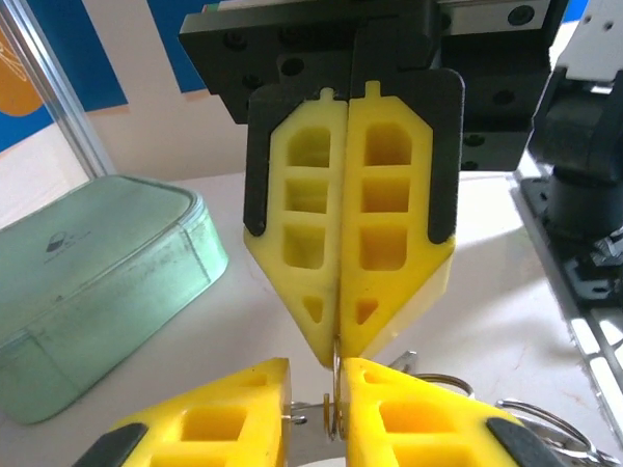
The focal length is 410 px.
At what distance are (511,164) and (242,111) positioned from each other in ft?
0.306

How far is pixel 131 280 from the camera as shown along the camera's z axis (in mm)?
372

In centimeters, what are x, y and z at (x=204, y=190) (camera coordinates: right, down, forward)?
(-17.4, -7.0, 65.8)

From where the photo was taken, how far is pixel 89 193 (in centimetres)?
50.7

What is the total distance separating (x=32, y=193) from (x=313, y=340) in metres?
0.775

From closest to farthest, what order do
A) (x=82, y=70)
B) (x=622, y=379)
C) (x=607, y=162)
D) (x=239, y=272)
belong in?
(x=622, y=379), (x=607, y=162), (x=239, y=272), (x=82, y=70)

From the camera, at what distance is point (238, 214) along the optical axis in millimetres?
570

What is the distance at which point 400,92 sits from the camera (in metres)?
0.092

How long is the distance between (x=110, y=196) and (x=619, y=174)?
51.1 cm

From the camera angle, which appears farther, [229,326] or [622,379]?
[229,326]

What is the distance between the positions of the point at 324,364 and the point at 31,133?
0.808 m

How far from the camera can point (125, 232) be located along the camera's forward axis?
406 mm

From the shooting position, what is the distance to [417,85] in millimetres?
92

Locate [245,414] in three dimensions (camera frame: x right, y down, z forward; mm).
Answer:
(-11, 31, 70)

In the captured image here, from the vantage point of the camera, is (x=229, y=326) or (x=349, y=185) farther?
(x=229, y=326)

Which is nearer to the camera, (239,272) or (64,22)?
(239,272)

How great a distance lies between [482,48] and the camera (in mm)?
113

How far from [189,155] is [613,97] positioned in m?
0.672

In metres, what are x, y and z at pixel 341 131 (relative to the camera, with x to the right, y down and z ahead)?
(0.007, -0.024, 0.095)

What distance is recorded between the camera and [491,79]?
114 millimetres

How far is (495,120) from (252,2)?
81 millimetres

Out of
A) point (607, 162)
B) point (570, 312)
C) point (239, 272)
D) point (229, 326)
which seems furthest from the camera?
point (239, 272)

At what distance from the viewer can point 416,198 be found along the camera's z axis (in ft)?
0.295
